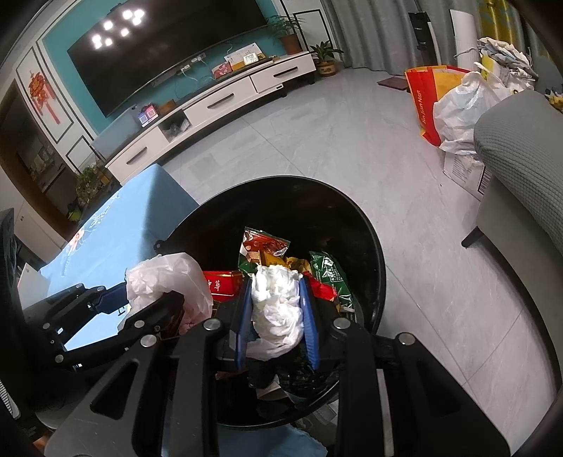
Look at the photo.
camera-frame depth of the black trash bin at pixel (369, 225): 13.7 cm
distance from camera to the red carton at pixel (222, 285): 22.3 cm
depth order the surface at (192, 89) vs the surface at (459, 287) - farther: the surface at (192, 89)
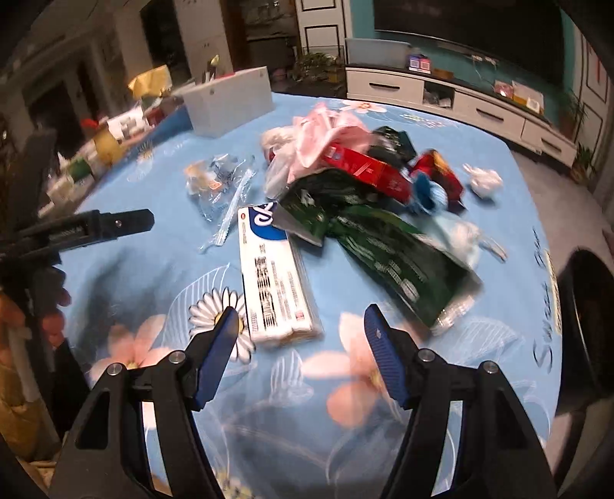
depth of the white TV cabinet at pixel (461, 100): 114.2 cm
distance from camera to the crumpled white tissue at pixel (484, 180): 20.5 cm
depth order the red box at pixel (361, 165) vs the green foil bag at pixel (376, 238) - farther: the red box
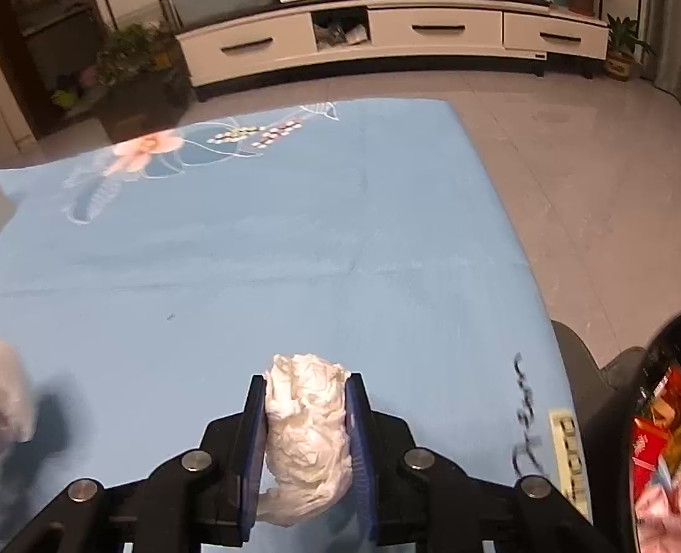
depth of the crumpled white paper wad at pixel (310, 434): 10.1 cm
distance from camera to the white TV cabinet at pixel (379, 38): 142.7 cm
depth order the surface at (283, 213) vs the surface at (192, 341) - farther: the surface at (283, 213)
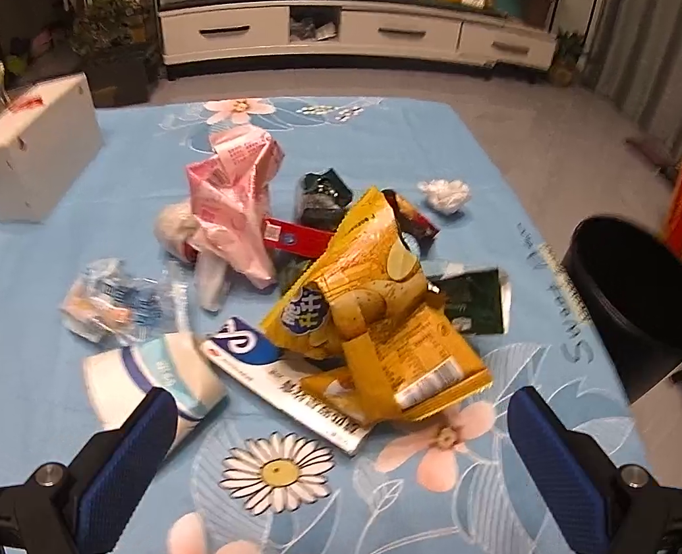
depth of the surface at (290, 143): 51.0 cm
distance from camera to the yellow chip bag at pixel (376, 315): 21.6 cm
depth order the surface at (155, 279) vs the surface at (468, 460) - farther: the surface at (155, 279)
